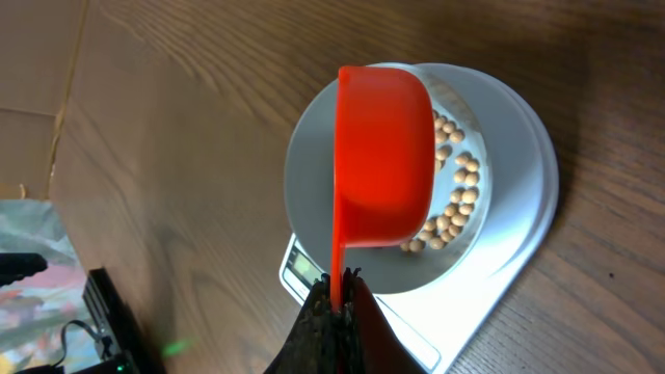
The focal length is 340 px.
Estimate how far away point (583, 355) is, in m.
0.187
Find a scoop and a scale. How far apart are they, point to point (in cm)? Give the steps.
Scoop: at (384, 128), depth ≈ 9.4 cm
Scale: at (437, 313), depth ≈ 21.3 cm
Difference across the image ≈ 11.1 cm
Depth difference = 21.3 - 9.4 = 11.9 cm
Total distance = √(difference across the image² + depth difference²) = √(11.1² + 11.9²) = 16.3 cm
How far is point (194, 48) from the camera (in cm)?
42.9
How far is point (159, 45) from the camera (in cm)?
48.4
